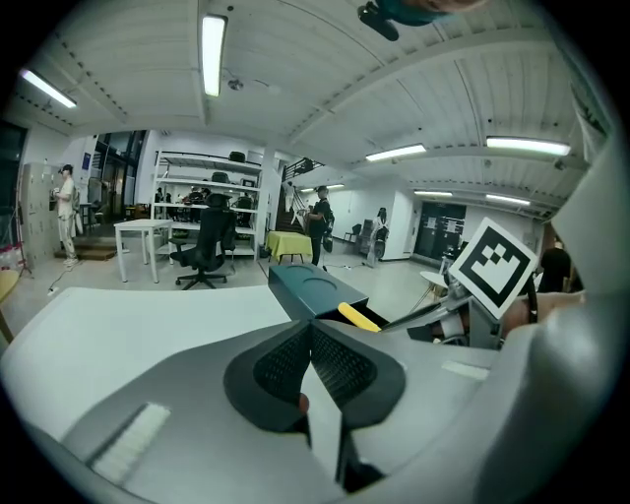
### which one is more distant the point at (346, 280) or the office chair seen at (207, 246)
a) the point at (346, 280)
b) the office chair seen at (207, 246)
a

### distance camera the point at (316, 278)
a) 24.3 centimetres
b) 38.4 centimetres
b

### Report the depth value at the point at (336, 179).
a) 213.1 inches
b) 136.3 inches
a

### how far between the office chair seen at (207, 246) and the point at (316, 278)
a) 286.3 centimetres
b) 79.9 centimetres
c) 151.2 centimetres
c

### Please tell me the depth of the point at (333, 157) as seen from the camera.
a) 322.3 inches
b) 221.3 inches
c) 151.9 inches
c

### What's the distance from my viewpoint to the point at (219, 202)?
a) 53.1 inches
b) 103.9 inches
a

